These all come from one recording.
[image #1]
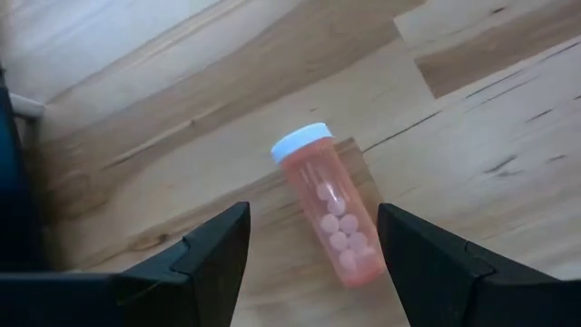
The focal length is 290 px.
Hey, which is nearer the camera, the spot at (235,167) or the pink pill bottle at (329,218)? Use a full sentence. For the spot at (235,167) versus the pink pill bottle at (329,218), closer to the camera is the pink pill bottle at (329,218).
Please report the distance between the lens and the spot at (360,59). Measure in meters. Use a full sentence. The depth at the spot at (360,59) is 0.135 metres.
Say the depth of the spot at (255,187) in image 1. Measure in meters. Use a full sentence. From where the picture was taken, the spot at (255,187) in image 1 is about 0.139 metres away.
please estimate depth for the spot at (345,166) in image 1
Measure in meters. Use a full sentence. In camera coordinates, the spot at (345,166) in image 1 has a depth of 0.132 metres.
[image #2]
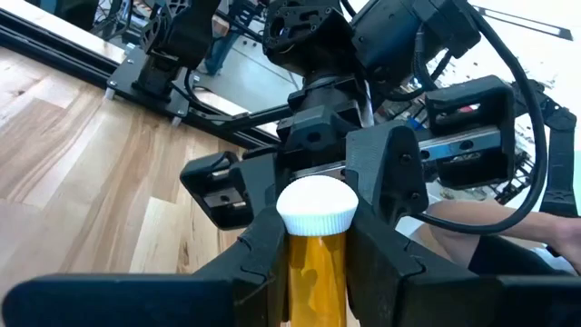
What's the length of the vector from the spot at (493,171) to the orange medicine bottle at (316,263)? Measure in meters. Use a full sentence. A string stretched from the spot at (493,171) to the orange medicine bottle at (316,263) would measure 0.143 metres.
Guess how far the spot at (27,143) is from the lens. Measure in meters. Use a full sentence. From the lens, the spot at (27,143) is about 0.319 metres away.
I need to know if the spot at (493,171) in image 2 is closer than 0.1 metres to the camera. No.
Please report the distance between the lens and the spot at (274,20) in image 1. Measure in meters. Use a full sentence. The depth of the spot at (274,20) in image 1 is 0.146 metres.
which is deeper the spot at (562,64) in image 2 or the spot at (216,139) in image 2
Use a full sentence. Between the spot at (216,139) in image 2 and the spot at (562,64) in image 2, the one that lies farther from the camera is the spot at (562,64) in image 2.
